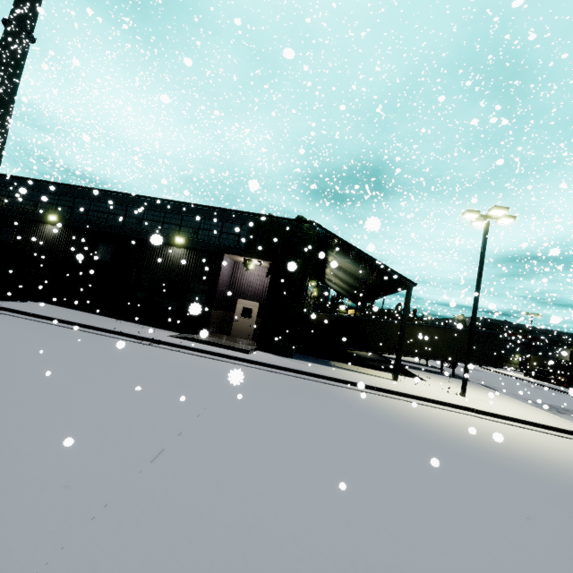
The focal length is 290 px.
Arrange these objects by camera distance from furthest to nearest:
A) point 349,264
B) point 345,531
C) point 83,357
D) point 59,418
point 349,264
point 83,357
point 59,418
point 345,531

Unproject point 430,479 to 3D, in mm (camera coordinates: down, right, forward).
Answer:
(3870, 2882, 5746)

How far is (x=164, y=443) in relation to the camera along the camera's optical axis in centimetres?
508

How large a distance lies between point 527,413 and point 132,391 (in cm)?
1723

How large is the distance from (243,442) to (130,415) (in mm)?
2404

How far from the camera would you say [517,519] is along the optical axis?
4.93m

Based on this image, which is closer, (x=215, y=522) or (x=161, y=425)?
(x=215, y=522)

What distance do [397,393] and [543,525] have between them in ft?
25.7

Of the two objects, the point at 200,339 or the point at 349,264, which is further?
the point at 349,264

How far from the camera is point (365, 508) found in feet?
14.4

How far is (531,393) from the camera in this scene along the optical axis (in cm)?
2520

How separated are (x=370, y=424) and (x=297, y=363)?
6.81 metres

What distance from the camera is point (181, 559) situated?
2.94 metres

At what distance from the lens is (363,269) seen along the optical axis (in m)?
18.9

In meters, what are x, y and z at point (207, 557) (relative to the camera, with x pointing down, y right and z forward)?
(2.87, -0.84, 3.03)

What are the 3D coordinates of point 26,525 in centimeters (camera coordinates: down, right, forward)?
(248, -271, 298)

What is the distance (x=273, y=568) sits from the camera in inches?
120

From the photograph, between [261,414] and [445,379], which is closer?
[261,414]

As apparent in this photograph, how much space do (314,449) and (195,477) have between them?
2646 millimetres

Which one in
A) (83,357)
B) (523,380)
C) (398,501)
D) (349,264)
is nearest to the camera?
(398,501)

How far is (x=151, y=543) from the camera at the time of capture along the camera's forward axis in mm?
3070

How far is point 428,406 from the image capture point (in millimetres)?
12164

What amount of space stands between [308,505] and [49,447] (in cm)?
399
